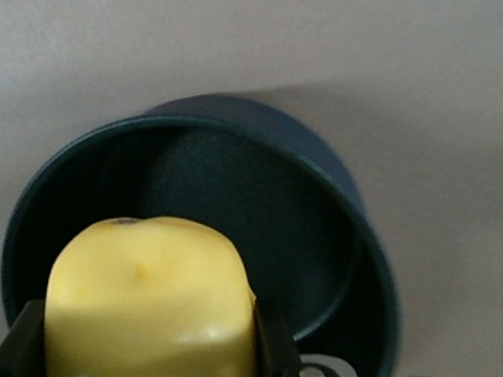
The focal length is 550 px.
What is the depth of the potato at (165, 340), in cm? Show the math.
True size ≈ 5.4 cm
Edges: (46, 346), (254, 337)
Size in the image = sqrt((254 - 46)^2 + (346 - 337)^2) = 208 px
Depth = focal length * true size / size in the image = 550 * 5.4 / 208 = 14.3 cm
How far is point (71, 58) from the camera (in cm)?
30.7
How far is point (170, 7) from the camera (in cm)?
28.8
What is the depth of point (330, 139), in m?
0.280
